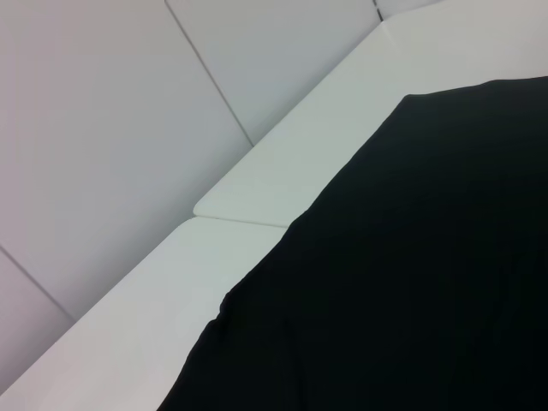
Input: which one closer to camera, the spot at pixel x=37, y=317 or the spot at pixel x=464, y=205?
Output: spot at pixel x=464, y=205
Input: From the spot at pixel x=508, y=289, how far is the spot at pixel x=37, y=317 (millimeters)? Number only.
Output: 592
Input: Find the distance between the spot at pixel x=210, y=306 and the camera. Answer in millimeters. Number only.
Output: 541
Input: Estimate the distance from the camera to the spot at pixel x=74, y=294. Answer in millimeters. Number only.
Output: 723
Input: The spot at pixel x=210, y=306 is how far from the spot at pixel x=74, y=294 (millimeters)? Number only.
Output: 279
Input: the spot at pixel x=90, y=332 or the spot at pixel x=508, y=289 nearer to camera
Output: spot at pixel x=508, y=289
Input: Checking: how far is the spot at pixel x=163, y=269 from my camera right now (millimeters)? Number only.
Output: 665
